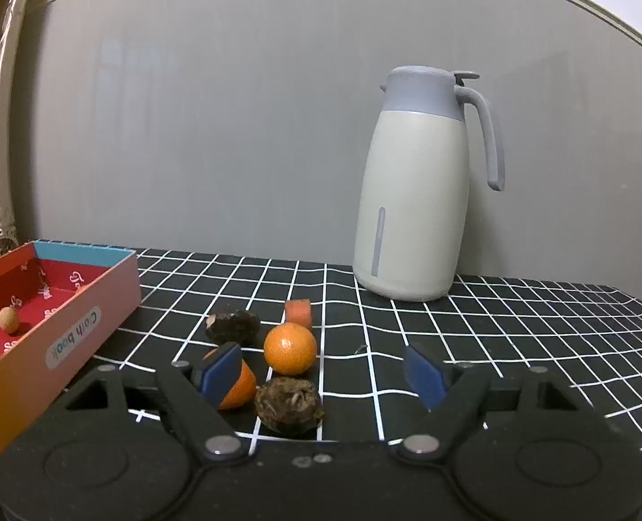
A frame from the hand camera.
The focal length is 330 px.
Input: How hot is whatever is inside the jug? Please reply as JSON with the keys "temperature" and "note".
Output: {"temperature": null, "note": "The photo can't show how hot the contents are, or whether there are any."}
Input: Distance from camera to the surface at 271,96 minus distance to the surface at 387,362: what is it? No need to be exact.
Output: 7 in
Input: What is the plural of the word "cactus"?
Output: Cacti or cactuses
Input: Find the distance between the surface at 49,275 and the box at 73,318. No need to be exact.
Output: 7 in
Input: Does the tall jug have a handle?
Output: Yes, it has a curved grey handle on its right side.
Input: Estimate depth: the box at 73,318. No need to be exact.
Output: 8 in
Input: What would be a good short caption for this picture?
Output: Jug and fruit on a grid-patterned table
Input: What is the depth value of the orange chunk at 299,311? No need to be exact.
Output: 11 in
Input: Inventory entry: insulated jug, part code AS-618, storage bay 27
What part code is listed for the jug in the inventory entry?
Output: AS-618
